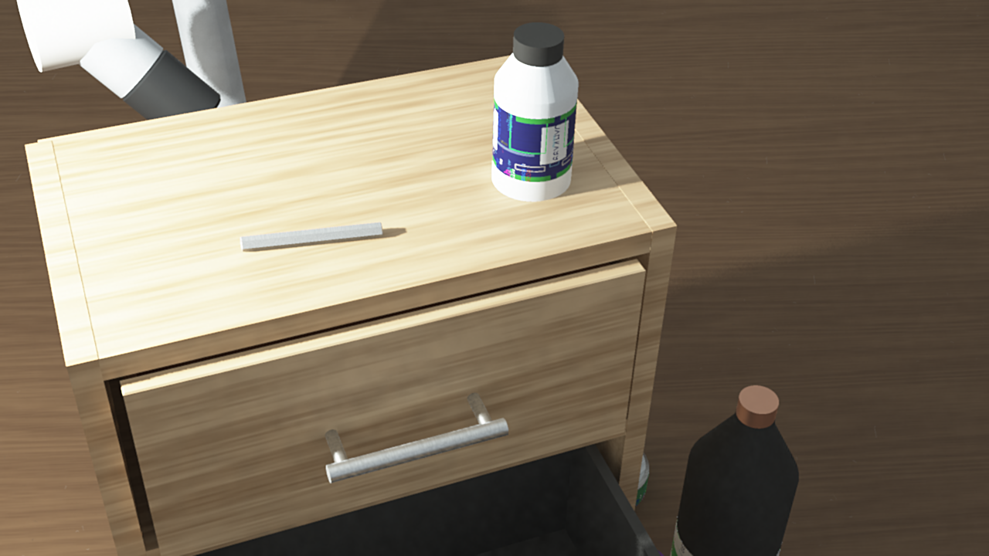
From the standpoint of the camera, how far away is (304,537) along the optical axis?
35.96 inches

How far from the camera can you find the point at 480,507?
0.97 m

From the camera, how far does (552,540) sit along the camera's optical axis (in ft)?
3.33

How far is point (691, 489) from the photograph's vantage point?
1.02 m

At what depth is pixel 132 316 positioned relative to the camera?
2.345 ft

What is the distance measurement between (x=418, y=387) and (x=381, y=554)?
233 mm

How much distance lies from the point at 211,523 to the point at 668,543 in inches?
23.15

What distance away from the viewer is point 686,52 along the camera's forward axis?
1.96m

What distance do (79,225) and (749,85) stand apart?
4.288 ft

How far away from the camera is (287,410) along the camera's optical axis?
2.456 feet

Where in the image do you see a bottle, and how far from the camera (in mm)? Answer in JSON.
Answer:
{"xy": [535, 116], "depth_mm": 763}

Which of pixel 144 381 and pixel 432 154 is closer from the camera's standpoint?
pixel 144 381

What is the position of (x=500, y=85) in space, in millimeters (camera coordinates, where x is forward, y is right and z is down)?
(768, 3, -116)

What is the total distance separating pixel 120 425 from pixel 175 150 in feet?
0.64

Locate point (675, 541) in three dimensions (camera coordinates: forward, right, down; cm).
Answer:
(107.5, 15.3, 22.2)

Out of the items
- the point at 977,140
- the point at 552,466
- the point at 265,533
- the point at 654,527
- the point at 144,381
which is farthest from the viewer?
the point at 977,140

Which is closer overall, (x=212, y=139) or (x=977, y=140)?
(x=212, y=139)

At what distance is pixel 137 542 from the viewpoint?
78.9cm
